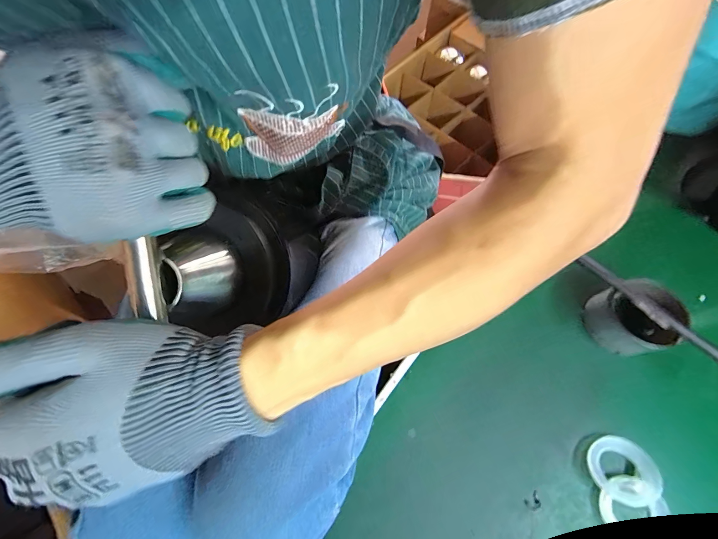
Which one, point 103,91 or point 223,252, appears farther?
point 223,252

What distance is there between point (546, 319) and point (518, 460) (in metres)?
0.16

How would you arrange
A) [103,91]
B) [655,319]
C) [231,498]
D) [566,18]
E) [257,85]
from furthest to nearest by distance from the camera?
[655,319]
[231,498]
[257,85]
[103,91]
[566,18]

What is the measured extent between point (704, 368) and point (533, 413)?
0.637 ft

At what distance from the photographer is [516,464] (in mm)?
339

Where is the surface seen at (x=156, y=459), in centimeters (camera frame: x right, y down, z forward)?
(-10.3, 9.7, 16.4)

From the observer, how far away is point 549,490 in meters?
0.33

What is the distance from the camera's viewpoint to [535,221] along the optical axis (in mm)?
143

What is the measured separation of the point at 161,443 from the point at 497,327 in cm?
35.5

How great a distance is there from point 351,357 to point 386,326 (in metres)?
0.02

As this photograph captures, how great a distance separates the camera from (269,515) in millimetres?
200

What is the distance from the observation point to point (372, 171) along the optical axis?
35.1 centimetres

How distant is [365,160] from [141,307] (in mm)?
253

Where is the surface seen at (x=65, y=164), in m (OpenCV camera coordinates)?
(-0.129, -0.046, 0.140)

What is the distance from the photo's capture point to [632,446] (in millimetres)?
331

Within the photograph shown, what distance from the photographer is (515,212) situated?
0.477 feet

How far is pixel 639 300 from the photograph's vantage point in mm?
336

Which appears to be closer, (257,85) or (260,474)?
(257,85)

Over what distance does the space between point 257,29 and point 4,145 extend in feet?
0.41

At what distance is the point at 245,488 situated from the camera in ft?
0.68

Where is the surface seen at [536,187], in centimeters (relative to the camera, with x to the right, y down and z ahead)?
(8.0, -3.7, 14.4)

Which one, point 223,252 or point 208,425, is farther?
point 223,252

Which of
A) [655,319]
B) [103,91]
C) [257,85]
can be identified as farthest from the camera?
[655,319]
